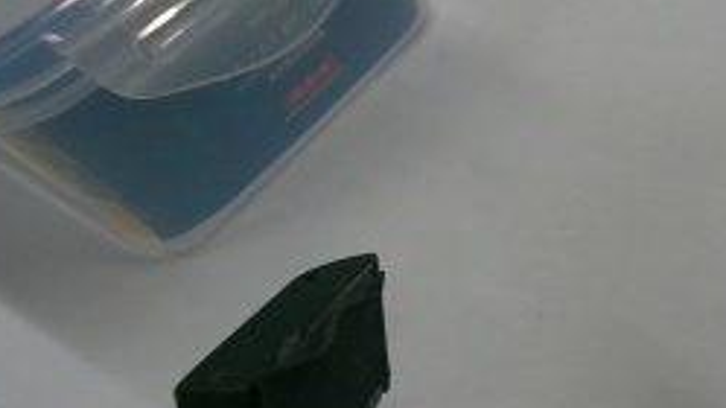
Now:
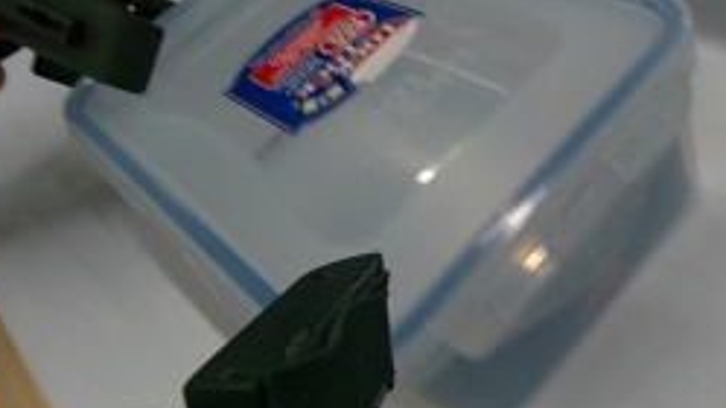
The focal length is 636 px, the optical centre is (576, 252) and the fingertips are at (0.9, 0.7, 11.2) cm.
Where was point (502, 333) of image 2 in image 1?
[163, 75]
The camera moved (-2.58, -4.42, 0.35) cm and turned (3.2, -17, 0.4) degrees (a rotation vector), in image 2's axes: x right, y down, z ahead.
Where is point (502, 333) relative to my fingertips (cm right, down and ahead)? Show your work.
In image 1: (163, 75)
Lens distortion: small
With the camera's turn undone = (163, 75) rotated by (-3.2, 17, -0.4) degrees = (396, 135)
Parallax in y = 135 - 333 = -198 px
Pixels from centre = 135 - 252 = -117 px
Depth = (focal length · move down - pixels from centre · move ahead) / parallax = (636 · (-4.42) - (-117) · 0.35) / (-198) = (-2811.12 - (-40.95)) / (-198) = -2770.17 / (-198) = 14.0 cm
Right of the camera = (x - centre x) · depth / focal length = (502 - 576) · 14.0 / 636 = -1.6 cm
Down from the camera = (y - centre y) · depth / focal length = (333 - 252) · 14.0 / 636 = 1.8 cm
Offset = (right, down, depth) - fingertips = (-1.6, 1.8, 14.0) - (0.9, 0.7, 11.2) = (-2.5, 1.1, 2.8) cm
If I closed now, would that point be between the fingertips? no
